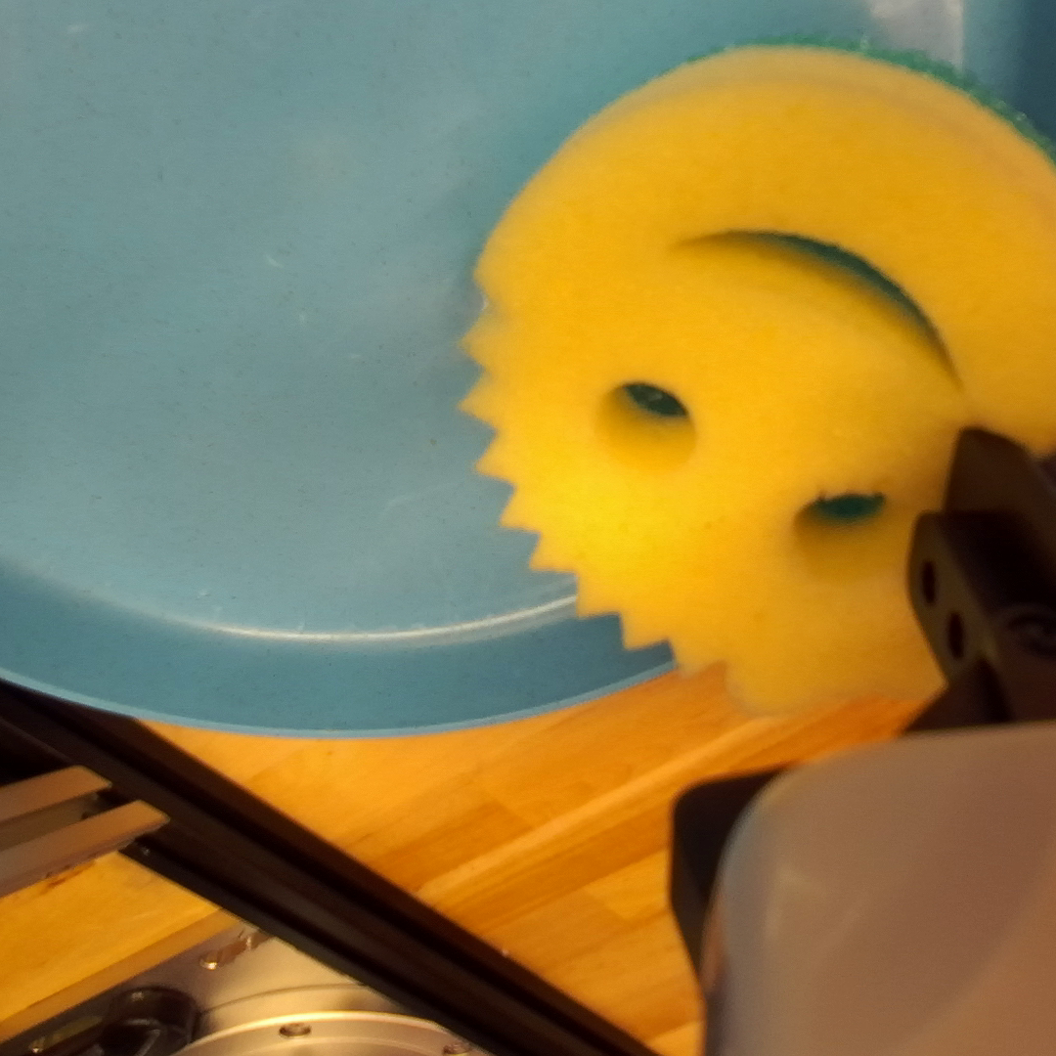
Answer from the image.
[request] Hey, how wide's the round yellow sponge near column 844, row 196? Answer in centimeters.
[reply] 7.1 cm.
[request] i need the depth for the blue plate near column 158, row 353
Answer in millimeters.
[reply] 195 mm.
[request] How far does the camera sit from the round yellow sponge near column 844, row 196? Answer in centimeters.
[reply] 13.1 cm.
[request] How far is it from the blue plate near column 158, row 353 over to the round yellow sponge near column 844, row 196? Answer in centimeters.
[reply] 13.1 cm.
